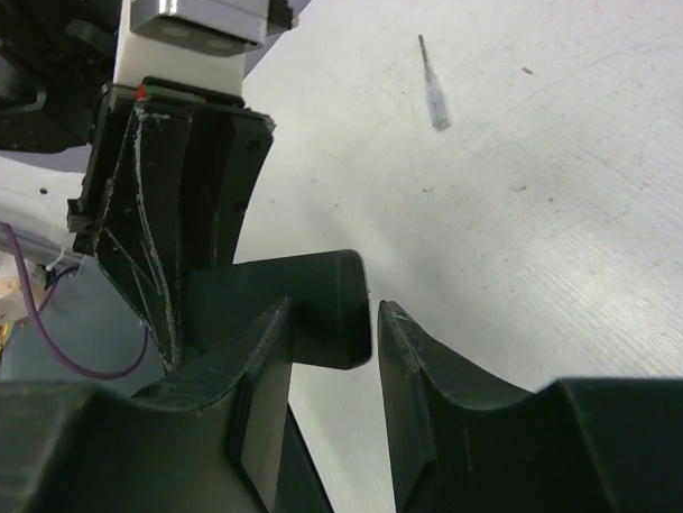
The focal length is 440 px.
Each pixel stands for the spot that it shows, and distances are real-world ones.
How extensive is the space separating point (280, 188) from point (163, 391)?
45.6 centimetres

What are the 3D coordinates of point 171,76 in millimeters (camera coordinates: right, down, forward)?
(-76, -80, 196)

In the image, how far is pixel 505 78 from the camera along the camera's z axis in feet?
1.251

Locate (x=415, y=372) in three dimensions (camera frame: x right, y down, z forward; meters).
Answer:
(0.015, 0.023, 0.087)

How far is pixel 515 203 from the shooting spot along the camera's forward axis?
1.094 ft

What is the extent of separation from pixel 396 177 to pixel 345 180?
61mm

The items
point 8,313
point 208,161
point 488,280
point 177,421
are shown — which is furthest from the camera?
point 8,313

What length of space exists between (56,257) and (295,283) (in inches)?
29.55

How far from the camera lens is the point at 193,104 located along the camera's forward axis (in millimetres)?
196

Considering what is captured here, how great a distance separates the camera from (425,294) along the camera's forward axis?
35.1 centimetres

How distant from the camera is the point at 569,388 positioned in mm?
36

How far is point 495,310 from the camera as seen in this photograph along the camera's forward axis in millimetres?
313

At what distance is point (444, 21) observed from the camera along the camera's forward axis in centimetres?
45.3

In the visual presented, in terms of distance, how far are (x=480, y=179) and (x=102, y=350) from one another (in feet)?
1.808

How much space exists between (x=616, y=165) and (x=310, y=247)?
0.273m

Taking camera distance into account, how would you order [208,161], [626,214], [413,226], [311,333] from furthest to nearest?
1. [413,226]
2. [626,214]
3. [208,161]
4. [311,333]

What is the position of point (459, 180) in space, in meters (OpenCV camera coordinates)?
(0.099, -0.064, 0.371)

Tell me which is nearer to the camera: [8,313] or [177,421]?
[177,421]

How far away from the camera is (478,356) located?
30.8 cm

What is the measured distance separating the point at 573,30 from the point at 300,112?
308mm

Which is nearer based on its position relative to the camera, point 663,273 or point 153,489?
point 153,489

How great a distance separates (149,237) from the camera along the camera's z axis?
199 millimetres

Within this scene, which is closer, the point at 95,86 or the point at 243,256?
the point at 95,86
